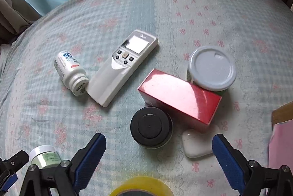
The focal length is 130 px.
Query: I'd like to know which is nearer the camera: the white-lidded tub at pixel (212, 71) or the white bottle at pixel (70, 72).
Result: The white-lidded tub.
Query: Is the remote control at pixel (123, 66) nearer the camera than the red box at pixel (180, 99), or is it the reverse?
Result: The red box.
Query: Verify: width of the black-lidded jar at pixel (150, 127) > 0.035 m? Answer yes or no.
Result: Yes.
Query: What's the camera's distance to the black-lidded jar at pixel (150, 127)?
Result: Approx. 0.156 m.
